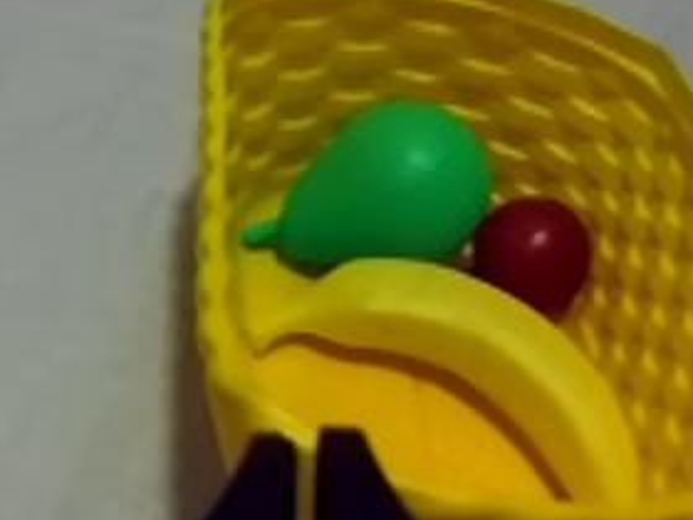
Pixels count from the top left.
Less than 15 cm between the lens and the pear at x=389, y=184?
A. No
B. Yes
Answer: A.
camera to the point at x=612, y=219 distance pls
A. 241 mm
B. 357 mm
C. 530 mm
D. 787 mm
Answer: B.
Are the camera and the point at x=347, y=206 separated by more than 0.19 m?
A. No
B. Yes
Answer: B.
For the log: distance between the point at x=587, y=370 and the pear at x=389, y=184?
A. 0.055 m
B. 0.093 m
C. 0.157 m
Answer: B.
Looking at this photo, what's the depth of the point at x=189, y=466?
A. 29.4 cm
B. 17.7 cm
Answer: A.
